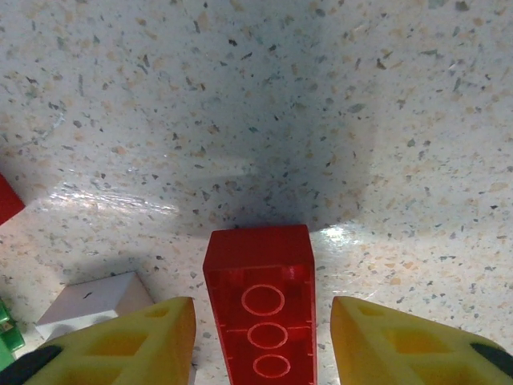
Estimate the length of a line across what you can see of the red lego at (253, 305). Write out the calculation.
True span ≈ 3.1 cm
Edge pixels: (211, 307), (315, 304)
Apparent span = √((315 - 211)² + (307 - 304)²) = 104 px
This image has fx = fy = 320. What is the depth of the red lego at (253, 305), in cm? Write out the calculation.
Distance from the camera = focal length · true span / apparent span = 320 · 3.1 / 104 = 9.5 cm
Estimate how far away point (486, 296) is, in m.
0.12
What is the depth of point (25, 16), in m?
0.08
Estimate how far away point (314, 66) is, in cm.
8.5
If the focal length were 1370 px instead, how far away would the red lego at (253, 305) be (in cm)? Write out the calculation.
Distance from the camera = focal length · true span / apparent span = 1370 · 3.1 / 104 = 40.8 cm
